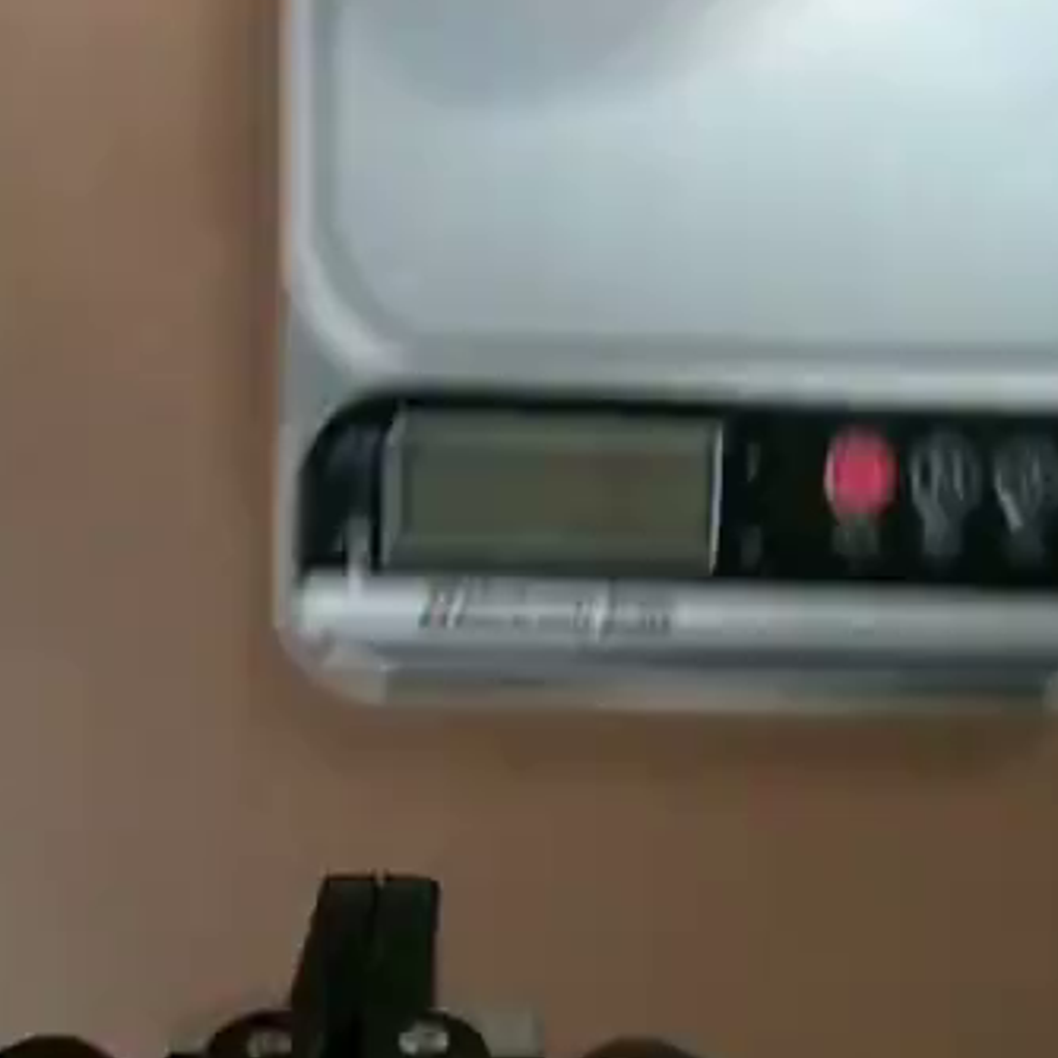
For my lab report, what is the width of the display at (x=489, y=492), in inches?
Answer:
Probably around 1.0 inches.
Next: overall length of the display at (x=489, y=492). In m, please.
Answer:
My estimate is 0.054 metres.
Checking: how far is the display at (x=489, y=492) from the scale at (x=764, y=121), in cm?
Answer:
roughly 7.1 centimetres
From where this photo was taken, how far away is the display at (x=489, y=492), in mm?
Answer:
The display at (x=489, y=492) sits about 203 millimetres away.
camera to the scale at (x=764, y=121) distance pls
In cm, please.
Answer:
The camera is 18.5 centimetres from the scale at (x=764, y=121).
